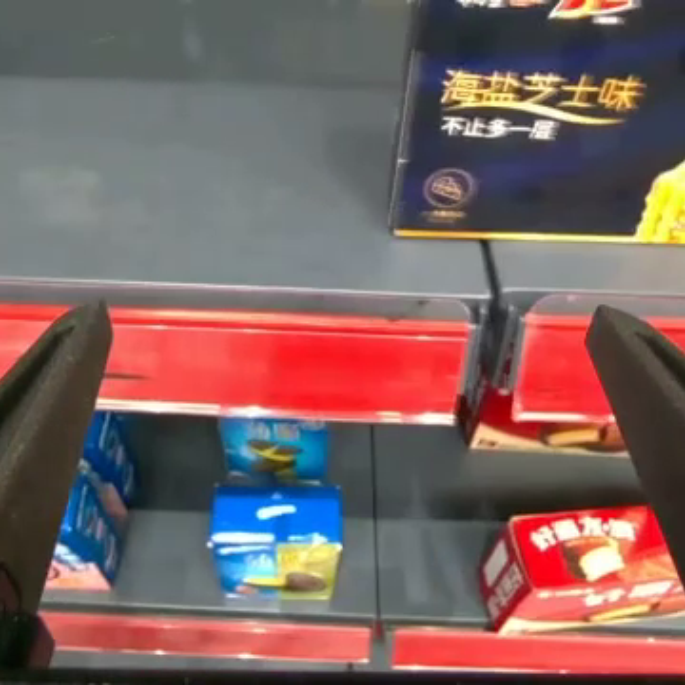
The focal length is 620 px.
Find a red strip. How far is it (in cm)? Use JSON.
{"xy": [446, 649], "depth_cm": 55.1}
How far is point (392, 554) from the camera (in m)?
0.58
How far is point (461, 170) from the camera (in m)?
0.21
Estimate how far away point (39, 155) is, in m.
0.27
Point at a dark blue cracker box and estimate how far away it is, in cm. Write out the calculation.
Location: (276, 524)
Opposite edges: (210, 542), (341, 542)
Apparent size = 341 - 210 = 131 px
Physical size ~ 9.8 cm
Distance from the camera = focal length * physical size / apparent size = 620 * 9.8 / 131 = 46.4 cm
